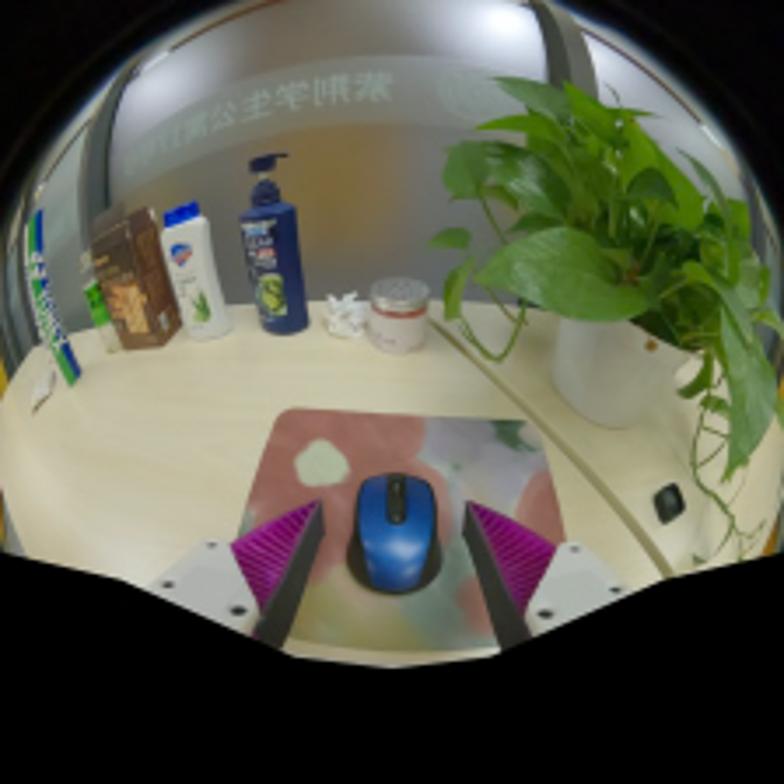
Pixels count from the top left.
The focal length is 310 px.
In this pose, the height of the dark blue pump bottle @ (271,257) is 19.4 cm.
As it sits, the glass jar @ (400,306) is 7.0 cm tall.
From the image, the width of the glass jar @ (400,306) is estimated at 6.3 cm.
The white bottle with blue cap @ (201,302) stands 18.8 cm high.
